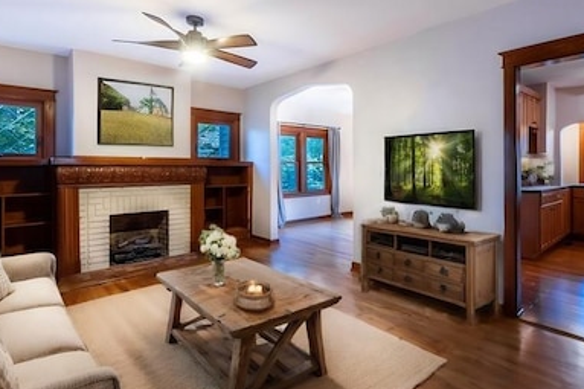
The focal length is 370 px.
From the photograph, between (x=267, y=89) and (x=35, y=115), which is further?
(x=267, y=89)

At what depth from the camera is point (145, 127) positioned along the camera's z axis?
5268mm

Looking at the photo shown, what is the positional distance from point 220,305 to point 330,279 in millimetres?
2224

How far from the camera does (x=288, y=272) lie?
4.67 m

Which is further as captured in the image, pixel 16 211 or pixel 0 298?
pixel 16 211

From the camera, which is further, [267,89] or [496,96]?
[267,89]

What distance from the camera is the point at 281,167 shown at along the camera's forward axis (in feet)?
28.2

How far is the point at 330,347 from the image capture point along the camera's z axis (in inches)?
108

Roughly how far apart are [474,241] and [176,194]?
157 inches

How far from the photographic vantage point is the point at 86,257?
4856 mm

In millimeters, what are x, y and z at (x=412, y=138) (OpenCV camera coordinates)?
(1276, -595, 3663)

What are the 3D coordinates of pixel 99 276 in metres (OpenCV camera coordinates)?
(-2.14, 0.91, 4.72)

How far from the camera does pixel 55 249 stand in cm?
476

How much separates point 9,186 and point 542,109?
7516 millimetres

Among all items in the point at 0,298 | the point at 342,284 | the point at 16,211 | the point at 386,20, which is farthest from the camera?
the point at 16,211

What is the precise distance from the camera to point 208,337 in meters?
2.90

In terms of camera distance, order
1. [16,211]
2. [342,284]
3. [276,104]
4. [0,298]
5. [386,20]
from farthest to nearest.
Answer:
[276,104] → [16,211] → [342,284] → [386,20] → [0,298]

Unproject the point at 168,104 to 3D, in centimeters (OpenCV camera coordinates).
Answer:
(-168, -130, 543)

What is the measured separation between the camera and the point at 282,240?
665 cm

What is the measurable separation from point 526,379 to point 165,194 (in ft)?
15.0

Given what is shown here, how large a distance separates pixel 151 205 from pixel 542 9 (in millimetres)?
4909

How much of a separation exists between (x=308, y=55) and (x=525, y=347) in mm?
3742

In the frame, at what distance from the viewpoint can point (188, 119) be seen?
5.62 meters
